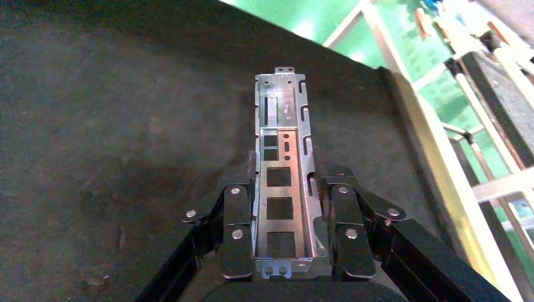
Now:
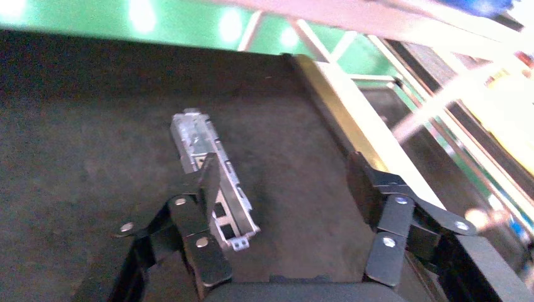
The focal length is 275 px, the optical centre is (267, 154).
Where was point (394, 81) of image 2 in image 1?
[463, 134]
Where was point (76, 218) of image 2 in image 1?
[121, 181]
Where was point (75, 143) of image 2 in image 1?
[146, 92]
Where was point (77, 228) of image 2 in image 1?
[119, 194]
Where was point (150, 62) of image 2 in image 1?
[245, 32]
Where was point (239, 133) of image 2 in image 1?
[321, 140]
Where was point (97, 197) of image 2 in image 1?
[152, 163]
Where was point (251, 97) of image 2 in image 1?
[340, 103]
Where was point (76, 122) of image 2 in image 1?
[153, 70]
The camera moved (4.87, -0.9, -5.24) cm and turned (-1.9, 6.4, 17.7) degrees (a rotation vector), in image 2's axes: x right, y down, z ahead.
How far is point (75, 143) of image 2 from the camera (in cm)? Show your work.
Same point in image 1: (146, 92)
Lens distortion: small
Corrected for the turn = (146, 92) rotated by (1.9, -6.4, -17.7) degrees = (91, 126)
Shift in y = 126 - 143 = -17 px
Pixels from centre = 126 - 154 = -28 px
Depth = (focal length * move down - pixels from centre * move ahead) / shift = (275 * (-0.9) - (-28) * (-5.24)) / (-17) = (-247.5 - 146.72) / (-17) = -394.22 / (-17) = 23.2 cm
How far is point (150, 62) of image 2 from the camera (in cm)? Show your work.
Same point in image 1: (245, 32)
Lens distortion: small
Corrected for the turn = (245, 32) rotated by (1.9, -6.4, -17.7) degrees = (174, 36)
Shift in y = 36 - 62 = -26 px
Pixels from centre = 36 - 154 = -118 px
Depth = (focal length * move down - pixels from centre * move ahead) / shift = (275 * (-0.9) - (-118) * (-5.24)) / (-26) = (-247.5 - 618.32) / (-26) = -865.82 / (-26) = 33.3 cm
